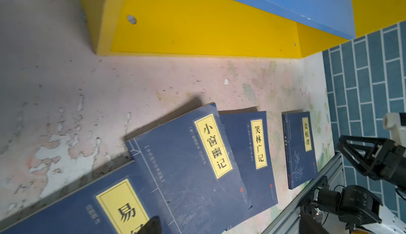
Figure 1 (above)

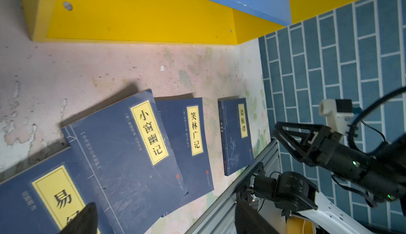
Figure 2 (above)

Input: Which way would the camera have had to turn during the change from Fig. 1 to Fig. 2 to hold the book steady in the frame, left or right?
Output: Left
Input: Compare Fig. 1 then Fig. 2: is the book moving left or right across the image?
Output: Left
